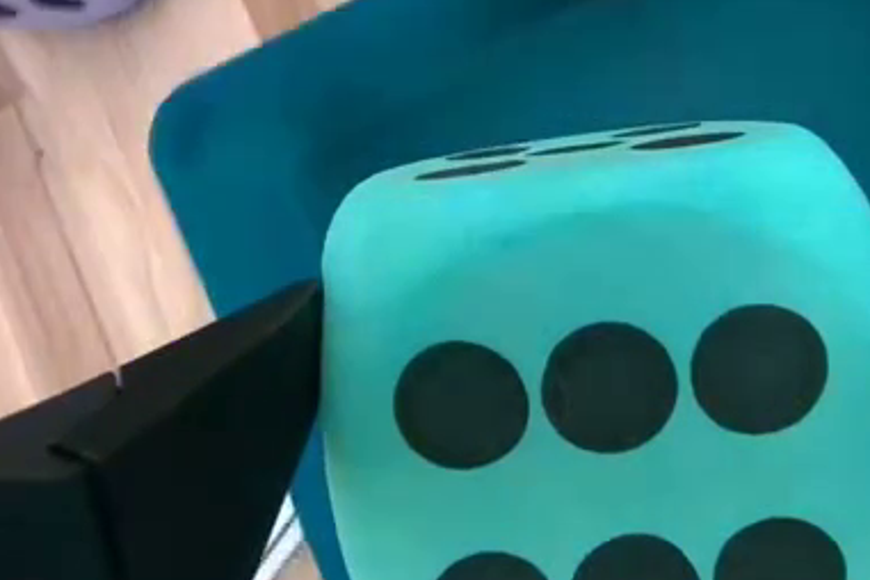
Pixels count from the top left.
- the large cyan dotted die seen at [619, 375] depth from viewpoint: 9 cm
